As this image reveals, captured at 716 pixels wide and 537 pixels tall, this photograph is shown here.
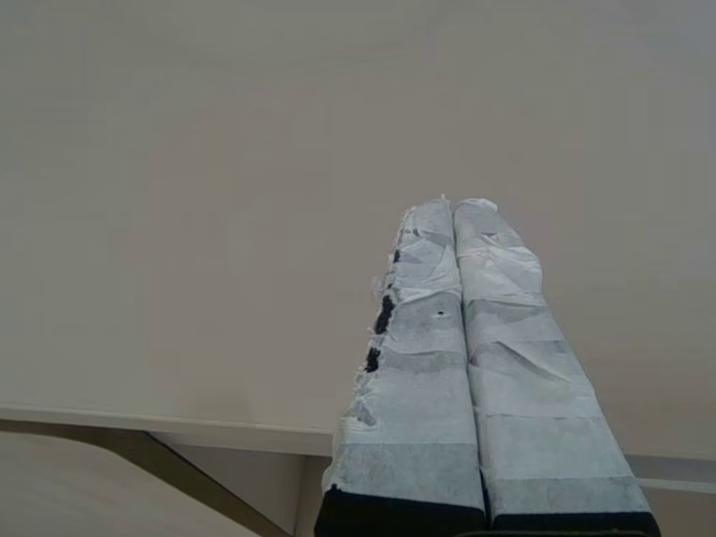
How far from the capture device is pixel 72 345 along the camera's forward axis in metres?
0.249

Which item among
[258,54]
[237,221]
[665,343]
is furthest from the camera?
[258,54]

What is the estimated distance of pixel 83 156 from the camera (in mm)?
295

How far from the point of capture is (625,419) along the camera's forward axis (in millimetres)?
214

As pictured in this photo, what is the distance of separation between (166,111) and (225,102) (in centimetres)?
2.8

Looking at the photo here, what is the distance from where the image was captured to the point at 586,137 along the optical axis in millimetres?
275

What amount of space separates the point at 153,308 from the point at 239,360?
0.141 ft

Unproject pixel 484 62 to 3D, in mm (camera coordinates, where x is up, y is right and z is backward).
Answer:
(101, 62, -302)

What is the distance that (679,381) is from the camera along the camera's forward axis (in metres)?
0.219

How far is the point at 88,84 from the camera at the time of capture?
1.037 feet

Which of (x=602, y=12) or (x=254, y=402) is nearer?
(x=254, y=402)

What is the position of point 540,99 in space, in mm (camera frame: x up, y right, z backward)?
(79, 86, -288)

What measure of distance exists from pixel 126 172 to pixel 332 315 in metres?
0.120

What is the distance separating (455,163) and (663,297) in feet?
0.336

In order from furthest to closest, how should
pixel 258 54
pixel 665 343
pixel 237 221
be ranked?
1. pixel 258 54
2. pixel 237 221
3. pixel 665 343

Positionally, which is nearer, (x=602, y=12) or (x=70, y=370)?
(x=70, y=370)

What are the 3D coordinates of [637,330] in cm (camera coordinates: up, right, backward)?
(-2.3, 10.5, -23.0)

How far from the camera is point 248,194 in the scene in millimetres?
276

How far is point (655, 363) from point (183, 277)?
18.5 centimetres

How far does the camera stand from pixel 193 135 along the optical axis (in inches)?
11.61

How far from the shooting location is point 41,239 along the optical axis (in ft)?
0.899

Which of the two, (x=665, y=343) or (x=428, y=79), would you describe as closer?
(x=665, y=343)
